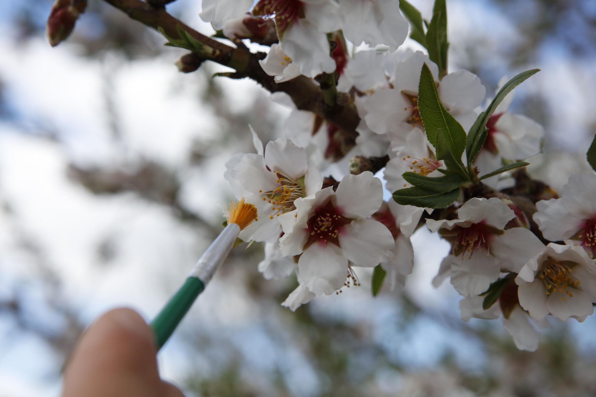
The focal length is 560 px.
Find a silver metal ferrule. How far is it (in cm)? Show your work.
Position in the image: (215, 254)
Opposite edges: (198, 278), (236, 225)
Apparent size = sqrt((236 - 198)^2 + (278 - 225)^2) = 65 px
Physical size ≈ 2.1 cm
Distance = focal length * physical size / apparent size = 560 * 2.1 / 65 = 18.1 cm
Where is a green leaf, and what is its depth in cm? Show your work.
Position in the image: (440, 124)
Opposite edges: (422, 65), (465, 177)
Apparent size = sqrt((465 - 422)^2 + (177 - 65)^2) = 120 px
Physical size ≈ 3.8 cm
Distance = focal length * physical size / apparent size = 560 * 3.8 / 120 = 17.7 cm
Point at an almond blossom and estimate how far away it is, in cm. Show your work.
Position in the image: (336, 233)
Opposite edges: (298, 279), (380, 180)
Apparent size = sqrt((380 - 298)^2 + (279 - 180)^2) = 129 px
Physical size ≈ 4.1 cm
Distance = focal length * physical size / apparent size = 560 * 4.1 / 129 = 17.8 cm
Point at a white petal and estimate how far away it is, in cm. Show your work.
Position in the image: (486, 211)
Opposite edges: (459, 208), (515, 215)
Apparent size = sqrt((515 - 459)^2 + (215 - 208)^2) = 56 px
Physical size ≈ 1.8 cm
Distance = focal length * physical size / apparent size = 560 * 1.8 / 56 = 18.0 cm
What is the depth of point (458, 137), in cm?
17.6
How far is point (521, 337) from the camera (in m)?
0.204
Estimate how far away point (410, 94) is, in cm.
21.2
